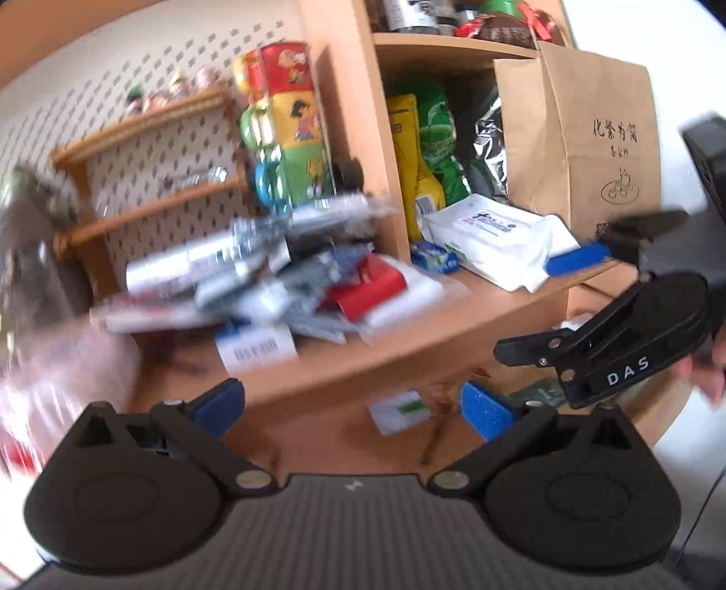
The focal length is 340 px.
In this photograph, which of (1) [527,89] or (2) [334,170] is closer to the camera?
(1) [527,89]

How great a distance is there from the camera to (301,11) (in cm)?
43.8

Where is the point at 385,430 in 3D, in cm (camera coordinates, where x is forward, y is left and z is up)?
(47.3, -4.9, -19.5)

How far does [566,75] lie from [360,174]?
298 millimetres

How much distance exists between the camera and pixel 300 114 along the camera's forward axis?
0.398 metres

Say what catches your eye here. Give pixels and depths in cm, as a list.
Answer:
- red box [368, 291]: 29.5 cm
- white wipes pack [490, 241]: 36.3 cm
- shelf board [409, 336]: 30.2 cm
- brown paper bag [590, 136]: 28.5 cm

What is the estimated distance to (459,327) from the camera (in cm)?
29.9

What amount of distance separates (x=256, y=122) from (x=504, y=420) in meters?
0.438

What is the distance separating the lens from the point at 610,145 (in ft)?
0.954

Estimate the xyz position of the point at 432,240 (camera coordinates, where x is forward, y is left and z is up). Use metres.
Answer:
(0.462, -0.113, 0.083)

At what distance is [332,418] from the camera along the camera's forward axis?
498 millimetres

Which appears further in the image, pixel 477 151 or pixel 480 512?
pixel 477 151

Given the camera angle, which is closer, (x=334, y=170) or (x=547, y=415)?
(x=547, y=415)

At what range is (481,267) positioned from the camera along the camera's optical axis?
0.359m

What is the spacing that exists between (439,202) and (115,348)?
1.513 feet

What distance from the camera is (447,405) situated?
0.488 m

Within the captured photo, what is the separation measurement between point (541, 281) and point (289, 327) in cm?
25.4

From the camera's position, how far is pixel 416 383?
51.5cm
